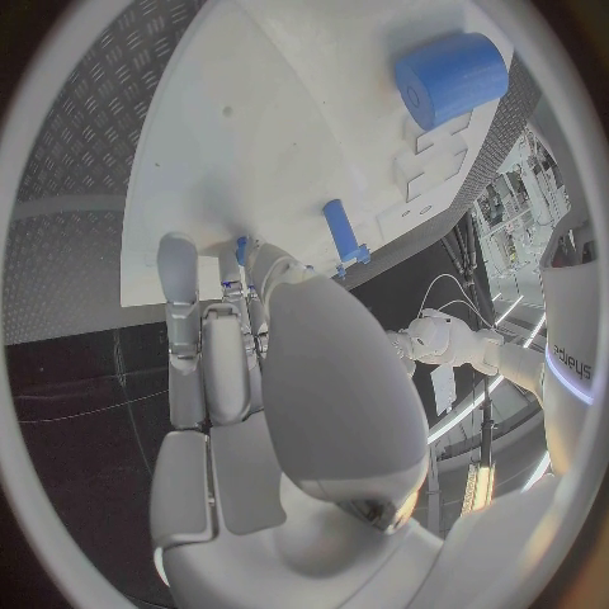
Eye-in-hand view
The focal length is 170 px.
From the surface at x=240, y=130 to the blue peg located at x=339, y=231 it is 85 mm.
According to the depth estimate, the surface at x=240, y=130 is 61 mm from the camera.
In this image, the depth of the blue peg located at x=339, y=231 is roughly 119 mm.
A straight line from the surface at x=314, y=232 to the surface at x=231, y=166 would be 114 mm long.
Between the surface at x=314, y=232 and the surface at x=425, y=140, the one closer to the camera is the surface at x=425, y=140.
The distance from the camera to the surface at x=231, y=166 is 77 mm.
